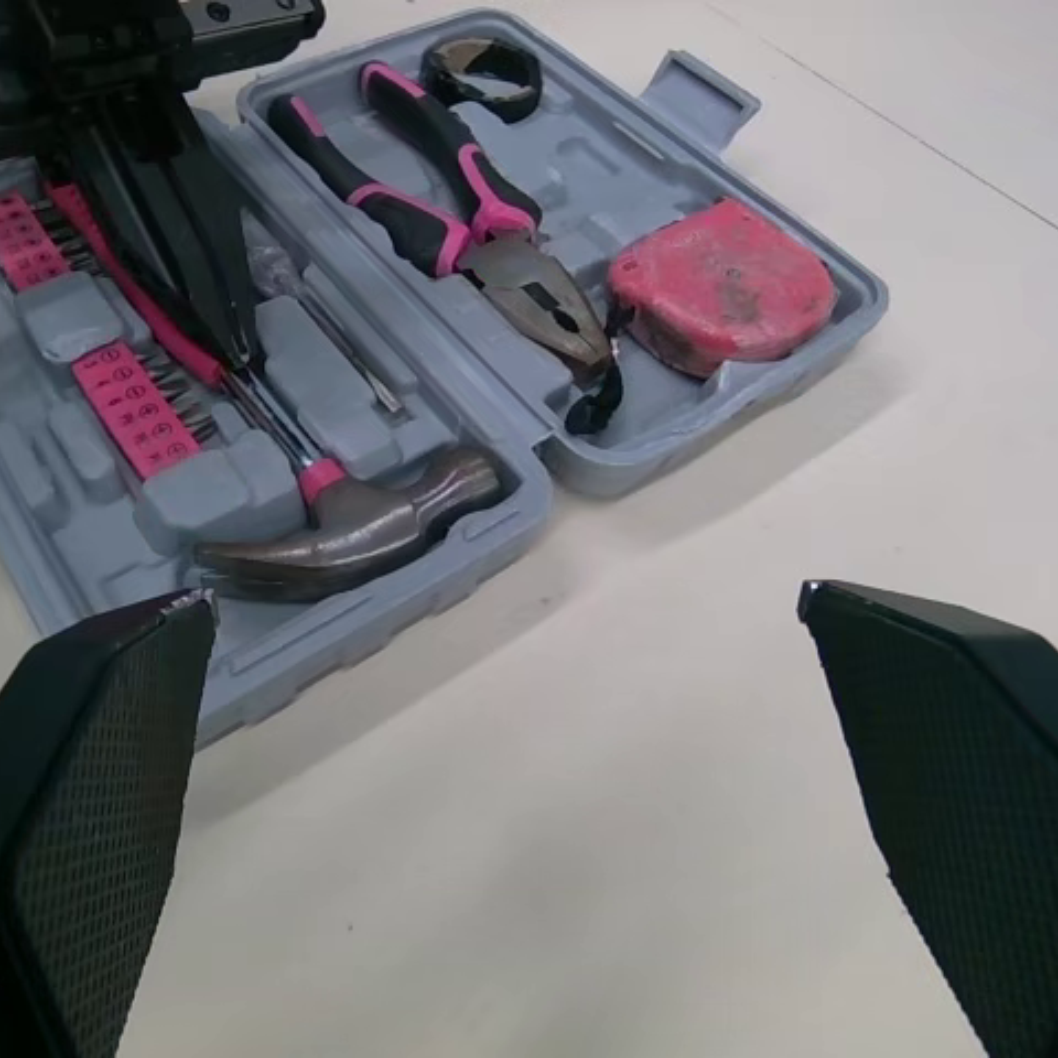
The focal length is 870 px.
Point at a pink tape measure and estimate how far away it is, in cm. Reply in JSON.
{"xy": [719, 281], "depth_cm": 25.5}
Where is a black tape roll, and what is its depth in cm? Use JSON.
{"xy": [481, 65], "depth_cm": 33.7}
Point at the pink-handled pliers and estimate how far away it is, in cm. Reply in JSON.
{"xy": [468, 208], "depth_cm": 27.9}
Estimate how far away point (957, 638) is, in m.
0.073
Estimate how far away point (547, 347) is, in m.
0.249
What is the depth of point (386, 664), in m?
0.203
